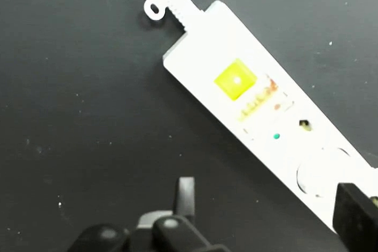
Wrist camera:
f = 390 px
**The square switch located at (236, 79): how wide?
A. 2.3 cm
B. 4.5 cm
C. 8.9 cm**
A.

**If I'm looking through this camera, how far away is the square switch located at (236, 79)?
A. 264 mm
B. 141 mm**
A.

